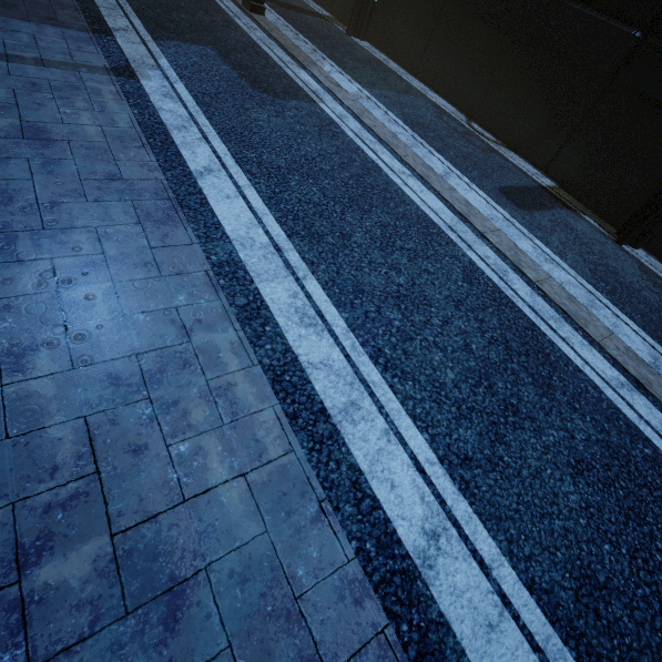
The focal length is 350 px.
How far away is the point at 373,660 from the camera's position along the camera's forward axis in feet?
7.00

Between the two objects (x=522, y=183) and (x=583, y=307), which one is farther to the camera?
(x=522, y=183)

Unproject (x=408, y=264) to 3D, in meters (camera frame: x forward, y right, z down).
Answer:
(4.90, 1.08, -0.92)

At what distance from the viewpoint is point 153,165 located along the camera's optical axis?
458 centimetres

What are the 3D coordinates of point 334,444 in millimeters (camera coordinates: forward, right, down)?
(2928, 28, 932)

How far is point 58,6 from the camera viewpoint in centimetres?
685

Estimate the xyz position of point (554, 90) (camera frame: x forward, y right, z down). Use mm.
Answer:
(9022, 5766, -6196)

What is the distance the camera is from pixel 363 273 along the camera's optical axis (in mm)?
4473

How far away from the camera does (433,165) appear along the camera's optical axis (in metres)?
7.59

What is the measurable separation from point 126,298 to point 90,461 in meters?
1.46

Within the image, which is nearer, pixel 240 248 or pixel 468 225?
pixel 240 248

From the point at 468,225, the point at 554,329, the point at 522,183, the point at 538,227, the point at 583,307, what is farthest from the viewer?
the point at 522,183

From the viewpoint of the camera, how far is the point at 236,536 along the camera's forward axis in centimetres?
233

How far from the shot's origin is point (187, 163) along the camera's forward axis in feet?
15.9

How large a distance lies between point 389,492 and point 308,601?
3.06 ft

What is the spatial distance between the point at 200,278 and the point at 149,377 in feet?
3.95

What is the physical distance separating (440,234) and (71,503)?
5533 millimetres

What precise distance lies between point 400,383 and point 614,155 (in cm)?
904

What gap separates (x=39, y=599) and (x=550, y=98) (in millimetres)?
12697

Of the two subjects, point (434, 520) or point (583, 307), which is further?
point (583, 307)

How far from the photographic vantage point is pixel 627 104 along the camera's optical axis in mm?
7953

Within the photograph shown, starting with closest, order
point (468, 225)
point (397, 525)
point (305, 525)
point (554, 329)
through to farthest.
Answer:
point (305, 525)
point (397, 525)
point (554, 329)
point (468, 225)

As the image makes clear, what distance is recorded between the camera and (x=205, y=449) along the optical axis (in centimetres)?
261
